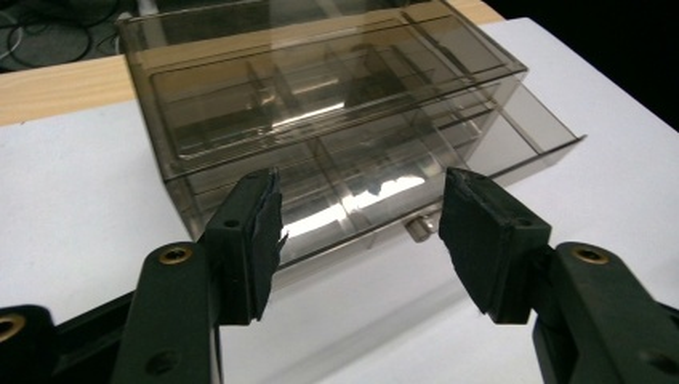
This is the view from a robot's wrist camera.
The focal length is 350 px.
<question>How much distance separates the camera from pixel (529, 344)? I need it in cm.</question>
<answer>23.3 cm</answer>
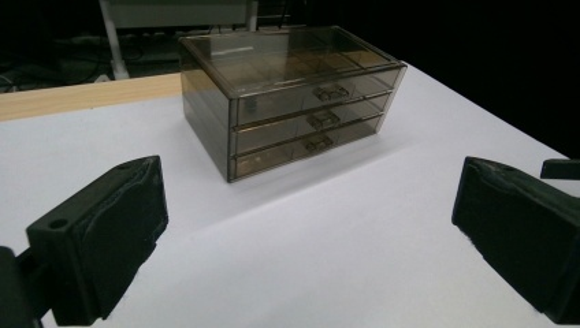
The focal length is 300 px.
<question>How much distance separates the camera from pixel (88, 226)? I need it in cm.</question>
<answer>6.0 cm</answer>
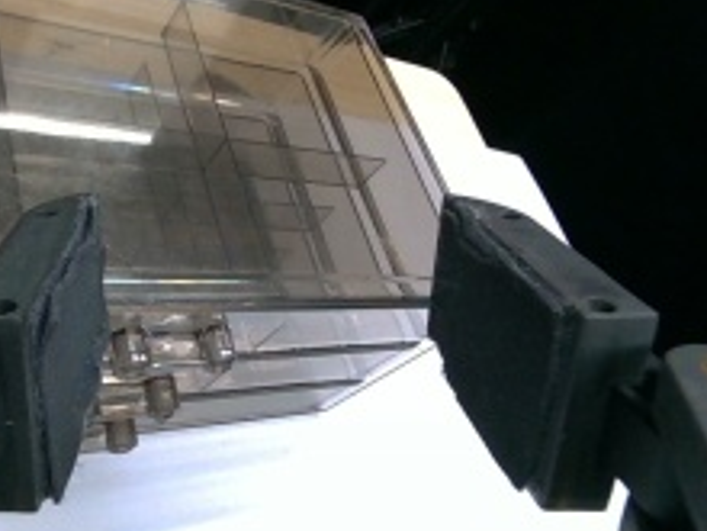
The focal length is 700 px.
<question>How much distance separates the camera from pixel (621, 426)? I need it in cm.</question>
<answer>8.3 cm</answer>
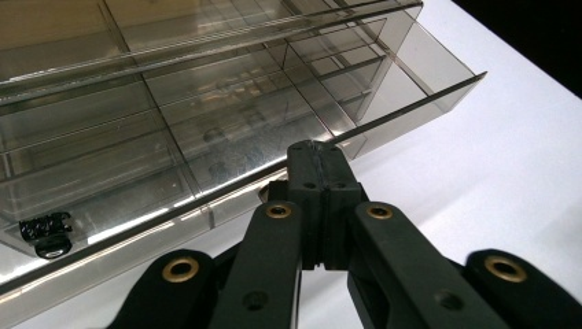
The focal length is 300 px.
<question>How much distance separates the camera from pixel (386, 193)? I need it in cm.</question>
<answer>21.8 cm</answer>
